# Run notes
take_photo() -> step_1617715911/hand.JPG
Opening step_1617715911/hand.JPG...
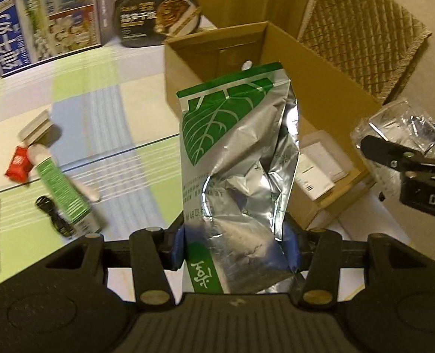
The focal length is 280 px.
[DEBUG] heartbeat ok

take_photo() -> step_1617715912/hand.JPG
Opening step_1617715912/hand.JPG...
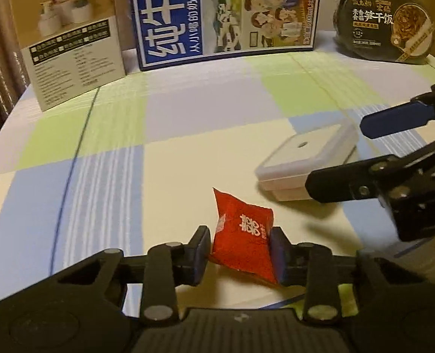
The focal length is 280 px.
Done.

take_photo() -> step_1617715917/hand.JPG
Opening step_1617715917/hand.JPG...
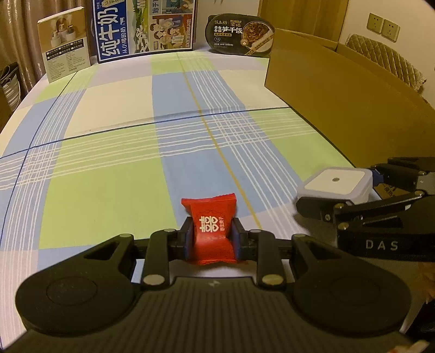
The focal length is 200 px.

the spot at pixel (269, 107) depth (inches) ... 12.8
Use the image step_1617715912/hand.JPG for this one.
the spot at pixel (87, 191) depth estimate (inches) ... 8.7
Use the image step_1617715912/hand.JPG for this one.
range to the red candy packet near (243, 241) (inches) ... 5.5
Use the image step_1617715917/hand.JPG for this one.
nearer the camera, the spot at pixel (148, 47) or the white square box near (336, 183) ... white square box near (336, 183)
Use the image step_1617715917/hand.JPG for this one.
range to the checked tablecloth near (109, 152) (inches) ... 9.0
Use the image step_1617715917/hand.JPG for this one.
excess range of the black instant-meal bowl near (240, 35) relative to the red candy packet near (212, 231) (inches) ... 13.6
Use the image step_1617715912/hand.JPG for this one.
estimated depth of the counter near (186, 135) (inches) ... 10.4
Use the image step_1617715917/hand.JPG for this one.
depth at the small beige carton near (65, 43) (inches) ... 13.1
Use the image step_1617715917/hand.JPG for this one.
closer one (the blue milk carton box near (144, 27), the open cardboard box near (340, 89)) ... open cardboard box
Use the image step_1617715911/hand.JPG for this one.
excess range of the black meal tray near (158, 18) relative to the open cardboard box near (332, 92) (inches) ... 5.8
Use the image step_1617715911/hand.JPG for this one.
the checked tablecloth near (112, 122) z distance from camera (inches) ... 17.9
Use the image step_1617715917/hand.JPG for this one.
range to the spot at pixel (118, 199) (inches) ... 7.3
